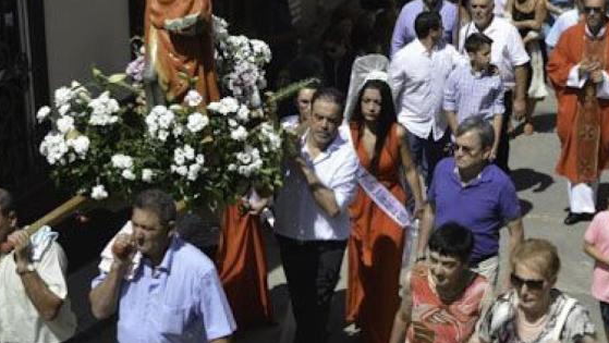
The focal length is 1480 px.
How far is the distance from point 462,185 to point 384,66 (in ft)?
4.71

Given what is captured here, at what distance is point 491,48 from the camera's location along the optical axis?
36.4 feet

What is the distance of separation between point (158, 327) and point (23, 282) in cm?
65

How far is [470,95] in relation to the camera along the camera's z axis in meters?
10.5

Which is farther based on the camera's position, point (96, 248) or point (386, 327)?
point (96, 248)

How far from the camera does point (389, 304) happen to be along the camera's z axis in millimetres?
8812

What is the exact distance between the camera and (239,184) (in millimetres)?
7507

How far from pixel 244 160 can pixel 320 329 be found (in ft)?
3.99

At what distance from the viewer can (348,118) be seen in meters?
8.54

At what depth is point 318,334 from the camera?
809cm

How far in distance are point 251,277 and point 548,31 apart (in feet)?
19.6

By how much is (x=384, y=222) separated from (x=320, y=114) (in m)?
1.17

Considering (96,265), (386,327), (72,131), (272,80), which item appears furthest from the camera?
(272,80)

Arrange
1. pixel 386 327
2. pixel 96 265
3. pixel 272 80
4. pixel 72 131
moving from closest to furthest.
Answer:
pixel 72 131 < pixel 386 327 < pixel 96 265 < pixel 272 80

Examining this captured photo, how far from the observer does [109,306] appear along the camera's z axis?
651 centimetres

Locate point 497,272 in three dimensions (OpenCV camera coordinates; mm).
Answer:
(1055, 554, 8053)

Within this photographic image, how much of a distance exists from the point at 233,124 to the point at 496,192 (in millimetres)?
1427

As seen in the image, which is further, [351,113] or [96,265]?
[96,265]

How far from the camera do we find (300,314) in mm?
8044

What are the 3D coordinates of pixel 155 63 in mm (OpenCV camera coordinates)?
(-931, -673, 9267)

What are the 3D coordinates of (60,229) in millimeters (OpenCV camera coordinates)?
(-1662, 394, 10109)

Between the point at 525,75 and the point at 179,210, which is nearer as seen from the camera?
the point at 179,210

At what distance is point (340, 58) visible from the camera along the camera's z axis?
12392mm
